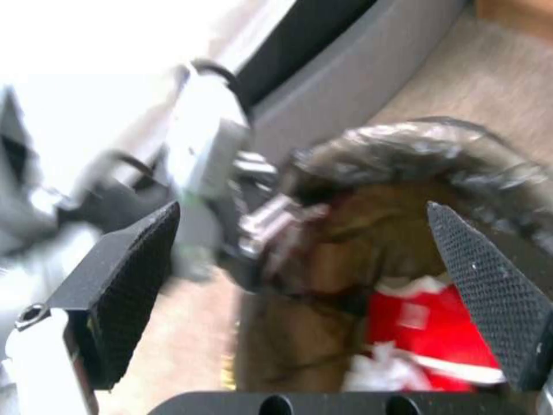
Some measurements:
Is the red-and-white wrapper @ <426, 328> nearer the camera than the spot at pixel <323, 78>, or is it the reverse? the red-and-white wrapper @ <426, 328>
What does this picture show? A gripper's two dark textured fingers are held over an open bin with a dark plastic liner, which has a red and white item and some crumpled white material inside, while a blurry robotic device appears on the left.
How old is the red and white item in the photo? The photo doesn't show how old it is, so I can't tell.
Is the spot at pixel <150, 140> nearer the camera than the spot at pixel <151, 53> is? no
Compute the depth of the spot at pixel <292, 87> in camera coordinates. 0.611 m
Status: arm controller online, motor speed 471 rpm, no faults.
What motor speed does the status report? 471 rpm
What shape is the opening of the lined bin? The opening looks rounded.
